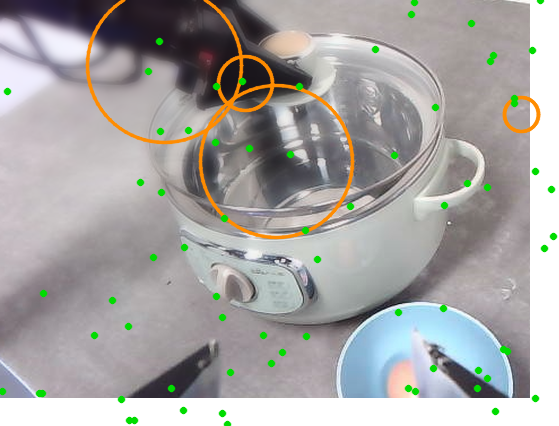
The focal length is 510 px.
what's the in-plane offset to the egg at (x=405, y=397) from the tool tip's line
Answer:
Right: 6.2 centimeters, down: 15.7 centimeters.
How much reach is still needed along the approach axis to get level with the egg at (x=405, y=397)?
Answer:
~19.3 centimeters.
